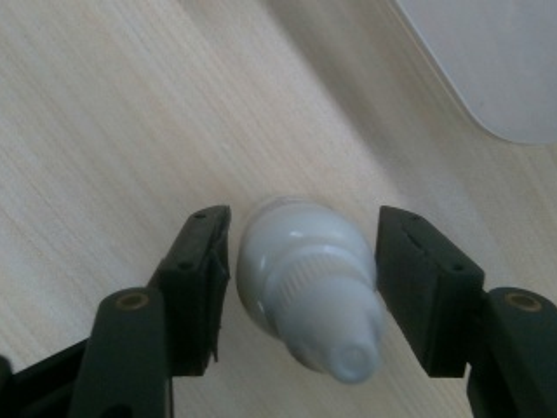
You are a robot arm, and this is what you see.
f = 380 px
Q1. Depth of the spot at pixel (136,63) from the viewer, in millimeters?
A1. 120

Q2. Find the distance between the small white squeeze bottle at (308,288) and the camera. Report lengths in millimeters.
A2. 75

Q3. Based on this photo, what's the distance between the small white squeeze bottle at (308,288) and the spot at pixel (493,126), in millimeters?
A3. 104

Q4. Quick sanity check: the spot at pixel (338,159) more than 72 mm out from the camera? (Y/N)
A4. Y

Q5. Straight-line distance, the spot at pixel (338,159) to the spot at pixel (430,366), in millimeters?
A5. 74

Q6. What margin of depth does the spot at pixel (493,126) have over the spot at pixel (430,366), in millimeters?
A6. 60

Q7. For the spot at pixel (298,141) and the spot at pixel (486,319), how much farther from the camera is the first, in millimeters?
A7. 61

Q8. how far between the spot at pixel (136,63) and the spot at pixel (117,143)
Report lengths in millimeters.
A8. 26

